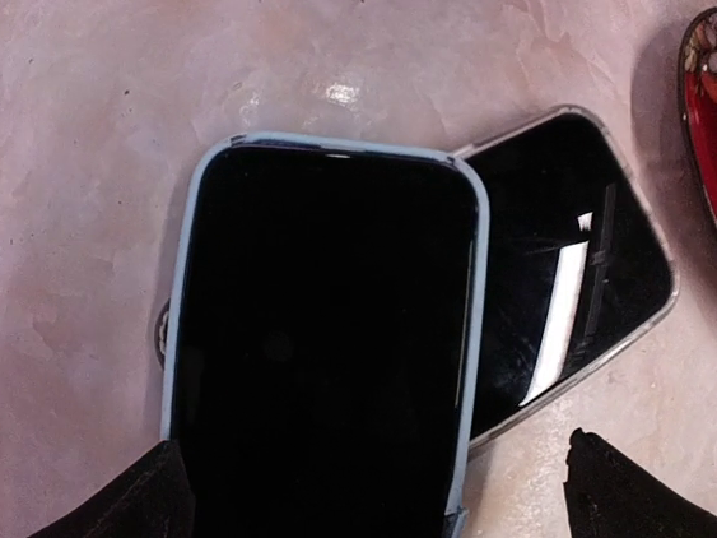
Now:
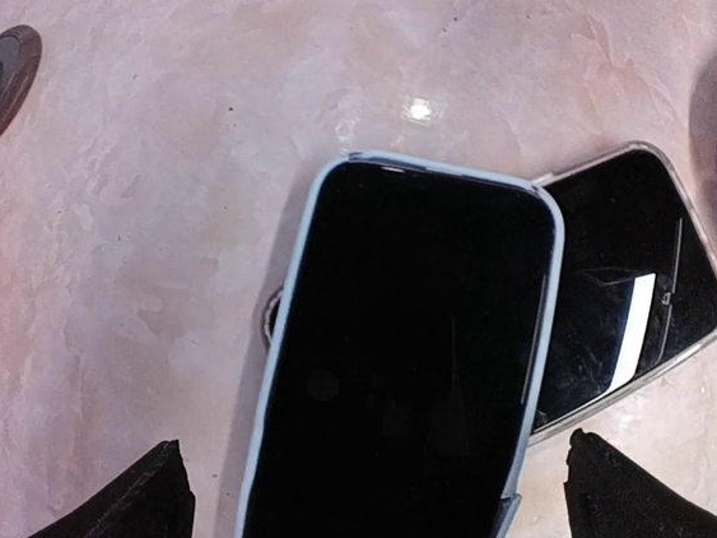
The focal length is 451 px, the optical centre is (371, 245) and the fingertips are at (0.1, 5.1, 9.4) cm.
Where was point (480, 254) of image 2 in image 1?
[396, 241]
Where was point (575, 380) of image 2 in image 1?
[513, 376]
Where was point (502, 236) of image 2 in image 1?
[421, 219]
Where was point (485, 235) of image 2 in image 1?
[402, 220]
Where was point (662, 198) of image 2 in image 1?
[598, 163]
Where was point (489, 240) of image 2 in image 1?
[406, 225]
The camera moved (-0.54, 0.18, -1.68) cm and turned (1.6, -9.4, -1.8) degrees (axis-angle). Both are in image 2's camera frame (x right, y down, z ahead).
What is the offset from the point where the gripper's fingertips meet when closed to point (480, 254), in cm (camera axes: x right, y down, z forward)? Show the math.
In image 1: (396, 241)
Lens distortion: small
Corrected for the turn = (396, 241) rotated by (-1.6, 9.4, 1.8) degrees = (472, 256)
Disparity in x = 472 − 480 = -8 px, too small to triangulate
Estimated depth ≈ 12.4 cm
Right of the camera = (x − centre x) × depth / focal length = (480 − 371) × 12.4 / 451 = 3.0 cm
Down from the camera = (y − centre y) × depth / focal length = (254 − 245) × 12.4 / 451 = 0.2 cm
Offset = (right, down, depth) − fingertips = (3.0, 0.2, 12.4) − (0.1, 5.1, 9.4) = (2.9, -4.9, 3.0) cm
Between the fingers? no
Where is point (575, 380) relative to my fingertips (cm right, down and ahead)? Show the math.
In image 1: (513, 376)
Lens distortion: too large to triangulate
Estimated depth ≈ 12.3 cm
Right of the camera ≈ 6.2 cm
Down from the camera ≈ 4.1 cm
Offset = (right, down, depth) − fingertips = (6.2, 4.1, 12.3) − (0.1, 5.1, 9.4) = (6.1, -1.0, 2.9) cm
Between the fingers? no
